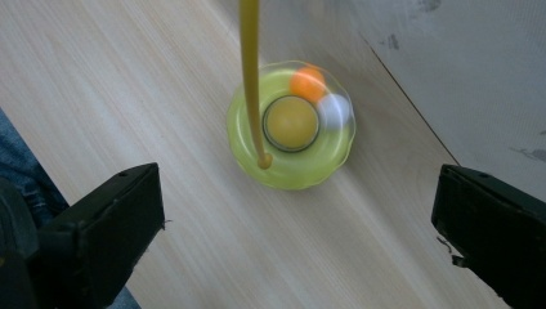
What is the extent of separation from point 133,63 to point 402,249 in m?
0.276

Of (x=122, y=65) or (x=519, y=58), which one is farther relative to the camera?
(x=122, y=65)

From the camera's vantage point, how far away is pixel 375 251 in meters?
0.231

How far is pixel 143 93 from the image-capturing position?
0.237 meters

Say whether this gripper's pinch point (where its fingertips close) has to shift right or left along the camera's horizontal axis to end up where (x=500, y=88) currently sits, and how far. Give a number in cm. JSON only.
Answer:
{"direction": "right", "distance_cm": 11.7}

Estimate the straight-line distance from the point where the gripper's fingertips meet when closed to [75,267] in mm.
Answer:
76

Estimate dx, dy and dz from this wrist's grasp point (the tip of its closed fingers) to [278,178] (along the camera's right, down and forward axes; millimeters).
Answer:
(-5, 9, 74)

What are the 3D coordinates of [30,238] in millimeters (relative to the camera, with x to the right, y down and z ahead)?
(-215, 75, 246)

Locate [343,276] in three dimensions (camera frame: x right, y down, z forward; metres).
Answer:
(0.058, 0.101, 0.230)

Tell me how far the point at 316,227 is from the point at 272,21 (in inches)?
7.07

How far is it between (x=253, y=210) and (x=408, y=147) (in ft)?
0.464

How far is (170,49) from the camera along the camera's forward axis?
23.9cm

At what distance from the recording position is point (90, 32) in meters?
0.240

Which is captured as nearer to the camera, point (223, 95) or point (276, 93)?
point (276, 93)

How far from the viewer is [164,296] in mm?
229

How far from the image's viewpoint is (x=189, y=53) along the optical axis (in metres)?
0.239

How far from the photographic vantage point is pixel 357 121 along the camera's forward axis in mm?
237

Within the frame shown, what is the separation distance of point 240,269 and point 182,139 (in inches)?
4.66

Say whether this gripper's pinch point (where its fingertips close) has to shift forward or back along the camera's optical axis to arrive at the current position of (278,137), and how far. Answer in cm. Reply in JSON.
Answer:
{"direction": "forward", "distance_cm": 6.7}

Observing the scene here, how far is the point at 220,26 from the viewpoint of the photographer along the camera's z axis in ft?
0.789

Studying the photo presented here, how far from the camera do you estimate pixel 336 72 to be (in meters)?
0.239

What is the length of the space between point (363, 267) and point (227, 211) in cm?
12.2

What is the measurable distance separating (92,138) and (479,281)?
1.135 feet

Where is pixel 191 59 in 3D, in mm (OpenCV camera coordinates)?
(-70, -81, 239)

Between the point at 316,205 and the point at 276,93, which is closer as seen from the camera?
the point at 276,93
